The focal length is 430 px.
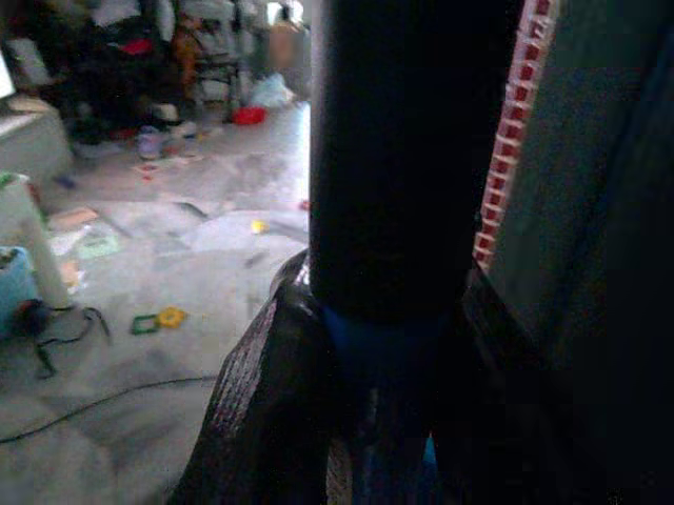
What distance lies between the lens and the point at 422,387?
6.8 cm

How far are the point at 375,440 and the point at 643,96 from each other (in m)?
0.469

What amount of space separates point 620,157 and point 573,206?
0.227 ft

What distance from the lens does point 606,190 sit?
462 mm

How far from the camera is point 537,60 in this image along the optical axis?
40.6 centimetres

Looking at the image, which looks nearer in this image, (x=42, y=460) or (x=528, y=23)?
(x=528, y=23)

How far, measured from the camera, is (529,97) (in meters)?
0.428

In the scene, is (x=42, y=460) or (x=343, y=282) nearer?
(x=343, y=282)

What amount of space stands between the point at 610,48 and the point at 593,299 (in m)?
0.299

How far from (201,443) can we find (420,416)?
3.5cm

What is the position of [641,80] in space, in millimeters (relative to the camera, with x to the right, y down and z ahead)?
(283, -156, 394)

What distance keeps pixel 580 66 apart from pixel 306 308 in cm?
44.2

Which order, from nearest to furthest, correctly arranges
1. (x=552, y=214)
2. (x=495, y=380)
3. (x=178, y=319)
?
(x=495, y=380) → (x=552, y=214) → (x=178, y=319)

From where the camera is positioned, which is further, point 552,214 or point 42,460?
point 42,460

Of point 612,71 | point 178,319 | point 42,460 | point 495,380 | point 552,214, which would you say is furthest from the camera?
point 178,319

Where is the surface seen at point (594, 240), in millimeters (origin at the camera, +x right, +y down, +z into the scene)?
(302, -9, 497)

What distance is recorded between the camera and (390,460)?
7.4cm

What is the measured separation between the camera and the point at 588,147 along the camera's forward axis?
0.441 m

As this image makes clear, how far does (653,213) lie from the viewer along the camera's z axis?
459mm

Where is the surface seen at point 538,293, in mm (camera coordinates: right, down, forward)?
(265, 59, 560)

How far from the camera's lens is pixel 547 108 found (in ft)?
1.401

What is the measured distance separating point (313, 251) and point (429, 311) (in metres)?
0.019

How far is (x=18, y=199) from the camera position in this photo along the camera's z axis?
3.327 ft
